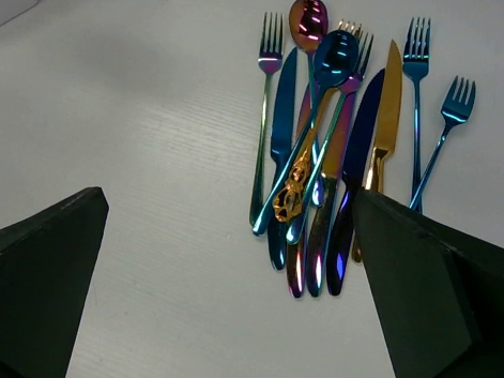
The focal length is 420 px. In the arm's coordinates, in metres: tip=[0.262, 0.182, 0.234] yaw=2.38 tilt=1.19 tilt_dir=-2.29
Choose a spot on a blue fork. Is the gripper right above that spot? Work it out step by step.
Blue fork: at (416, 49)
Where the gripper would land: (263, 248)
Offset right in the image ≈ 0.154 m
Offset up in the image ≈ 0.184 m
Image right, in the arm's axes = (cos(yaw), sin(yaw)) = (cos(2.38), sin(2.38)) = (-0.724, 0.690)
Image up, in the arm's axes = (-sin(yaw), cos(yaw)) = (-0.690, -0.724)
Move = offset right * image right + offset up * image up = 0.154 * (-0.724, 0.690) + 0.184 * (-0.690, -0.724) = (-0.238, -0.027) m
Goal = tip + move = (0.262, 0.182) + (-0.238, -0.027) = (0.024, 0.155) m
Length of the move = sqrt((-0.238)^2 + (-0.027)^2) = 0.240 m
Lined up (within 0.02 m)? 0.240 >= 0.02, so no
